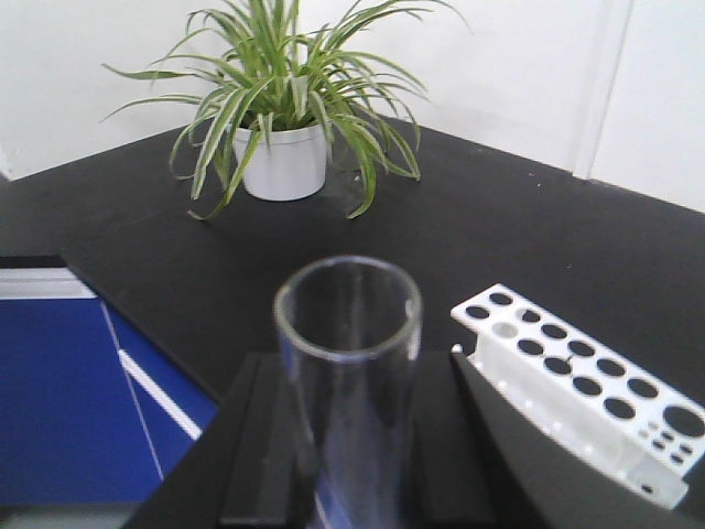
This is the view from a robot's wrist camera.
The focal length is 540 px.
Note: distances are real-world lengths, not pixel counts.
Point (x=52, y=402) and point (x=151, y=457) are 23.0 centimeters apart.
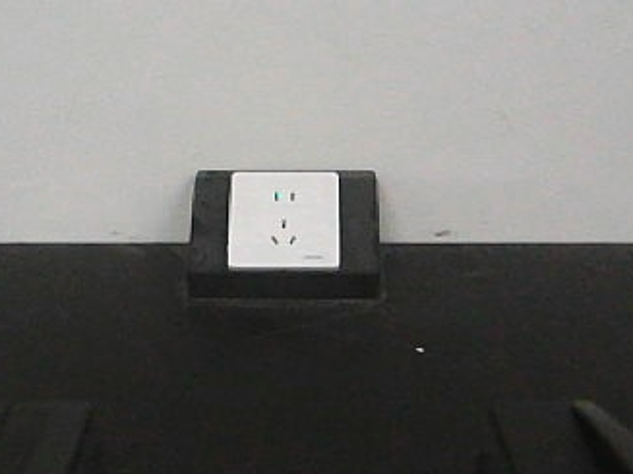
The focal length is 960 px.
Point (x=349, y=8) and point (x=103, y=289) are 28.7 centimeters apart.
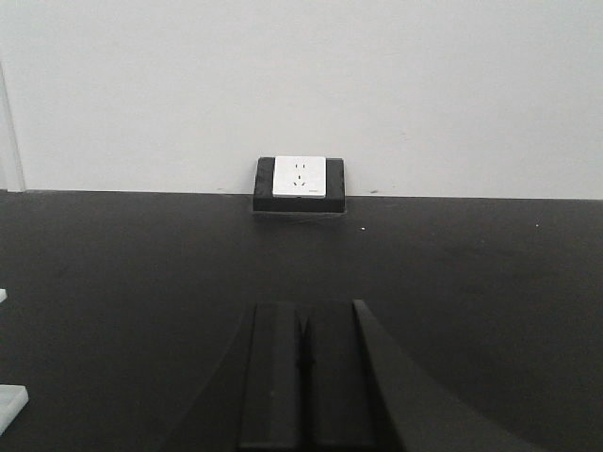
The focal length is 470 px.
Point (x=238, y=296) and point (x=355, y=69) are 43.5 centimeters apart.
